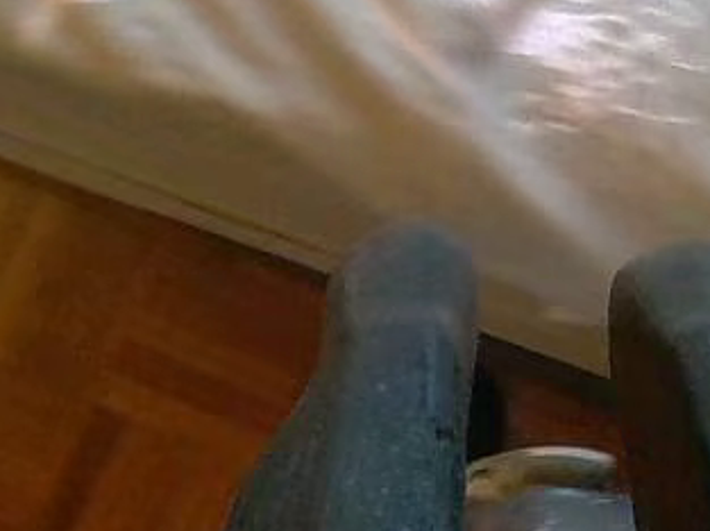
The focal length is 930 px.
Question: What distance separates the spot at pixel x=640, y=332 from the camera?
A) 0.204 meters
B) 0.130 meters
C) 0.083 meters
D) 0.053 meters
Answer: C) 0.083 meters

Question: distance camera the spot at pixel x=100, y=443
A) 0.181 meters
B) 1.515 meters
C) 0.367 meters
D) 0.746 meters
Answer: D) 0.746 meters

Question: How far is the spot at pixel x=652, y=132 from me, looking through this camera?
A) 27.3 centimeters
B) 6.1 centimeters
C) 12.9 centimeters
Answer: A) 27.3 centimeters

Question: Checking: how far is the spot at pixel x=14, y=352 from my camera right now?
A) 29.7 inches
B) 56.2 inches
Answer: A) 29.7 inches

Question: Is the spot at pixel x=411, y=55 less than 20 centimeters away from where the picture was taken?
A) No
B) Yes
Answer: A) No

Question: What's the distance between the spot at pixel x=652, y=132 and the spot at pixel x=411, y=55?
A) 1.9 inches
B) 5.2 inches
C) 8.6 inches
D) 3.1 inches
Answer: D) 3.1 inches

